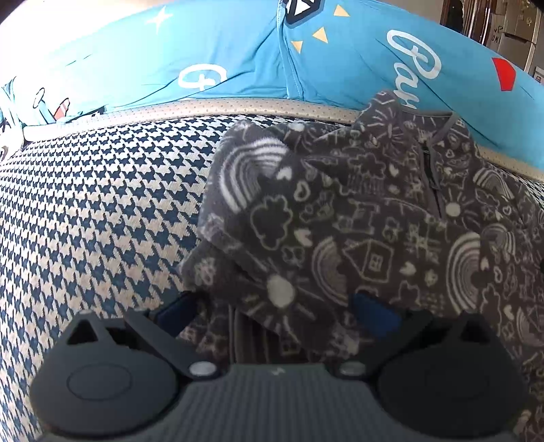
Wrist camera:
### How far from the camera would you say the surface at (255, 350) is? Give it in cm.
about 12.1 centimetres

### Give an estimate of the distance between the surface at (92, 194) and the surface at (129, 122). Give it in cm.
about 14.5 centimetres

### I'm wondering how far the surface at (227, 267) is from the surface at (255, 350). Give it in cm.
about 4.5 centimetres

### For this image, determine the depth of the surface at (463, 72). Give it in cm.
about 22.3 centimetres

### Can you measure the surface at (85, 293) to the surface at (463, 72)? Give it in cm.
about 49.7 centimetres

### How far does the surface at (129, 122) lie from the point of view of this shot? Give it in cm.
about 29.6 centimetres

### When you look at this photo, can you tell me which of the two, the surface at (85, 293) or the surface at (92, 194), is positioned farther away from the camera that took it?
the surface at (92, 194)

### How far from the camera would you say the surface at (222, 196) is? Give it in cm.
about 14.4 centimetres

